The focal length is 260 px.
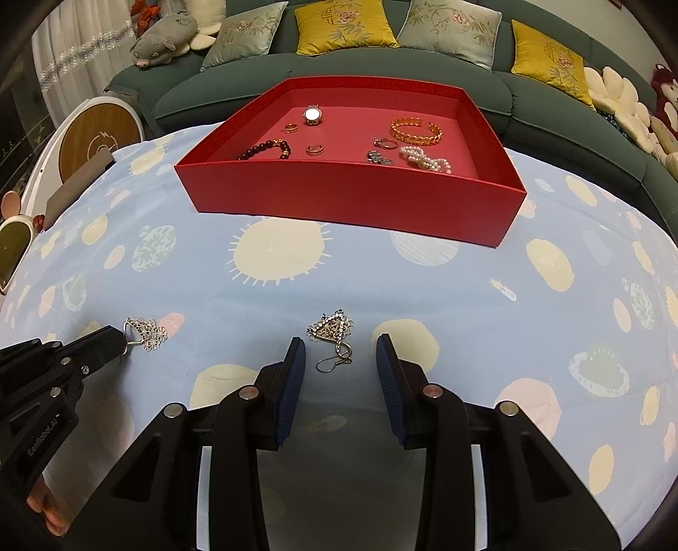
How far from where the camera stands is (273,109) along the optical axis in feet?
0.89

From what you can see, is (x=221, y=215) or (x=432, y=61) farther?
(x=432, y=61)

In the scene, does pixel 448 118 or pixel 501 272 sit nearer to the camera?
pixel 501 272

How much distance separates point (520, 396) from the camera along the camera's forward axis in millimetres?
101

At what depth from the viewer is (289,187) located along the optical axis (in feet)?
0.51

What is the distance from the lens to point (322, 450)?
98mm

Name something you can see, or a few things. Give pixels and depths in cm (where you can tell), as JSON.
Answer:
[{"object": "blue planet-print cloth", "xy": [382, 288], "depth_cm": 14.5}, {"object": "dark bead bracelet", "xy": [267, 149]}, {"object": "gold bangle", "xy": [418, 130]}, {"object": "watch", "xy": [312, 115], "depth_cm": 26.9}, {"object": "red tray", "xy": [352, 199], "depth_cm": 15.5}, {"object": "pearl bracelet", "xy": [426, 159]}]

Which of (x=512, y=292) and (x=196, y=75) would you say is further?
(x=196, y=75)

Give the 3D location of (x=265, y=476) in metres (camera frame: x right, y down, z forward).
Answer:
(-0.034, 0.093, 0.090)

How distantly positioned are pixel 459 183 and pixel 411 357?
0.311ft

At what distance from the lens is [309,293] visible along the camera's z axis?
0.15 meters

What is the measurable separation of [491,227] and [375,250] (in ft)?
0.25

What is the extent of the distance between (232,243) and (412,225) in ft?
0.40

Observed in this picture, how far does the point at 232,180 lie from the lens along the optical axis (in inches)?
6.29

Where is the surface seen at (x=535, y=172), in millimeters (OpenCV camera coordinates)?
(218, -114, 213)

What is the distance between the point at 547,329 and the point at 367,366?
114 mm

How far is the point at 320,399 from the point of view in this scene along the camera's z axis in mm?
112

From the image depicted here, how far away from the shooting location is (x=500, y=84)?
53.5 cm
